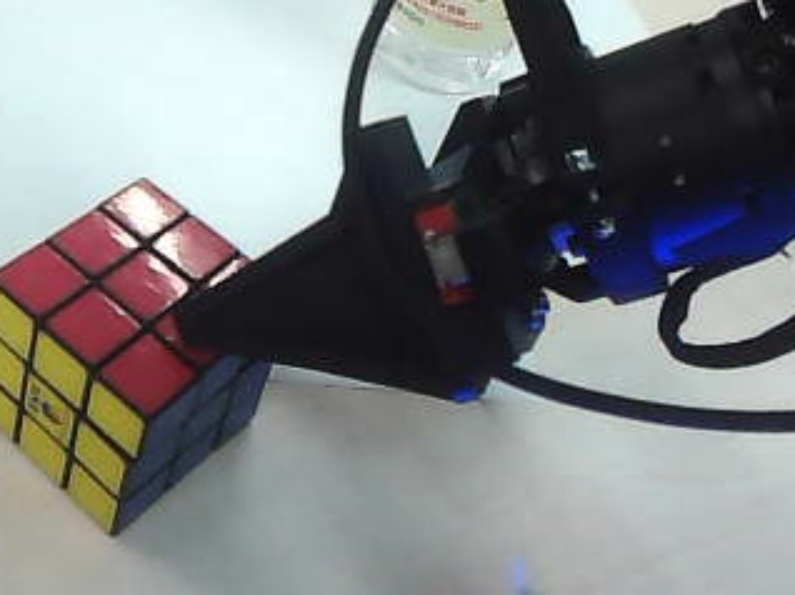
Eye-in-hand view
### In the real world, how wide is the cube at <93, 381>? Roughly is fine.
That'd be about 79 mm.

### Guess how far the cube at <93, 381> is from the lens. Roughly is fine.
Roughly 276 mm.

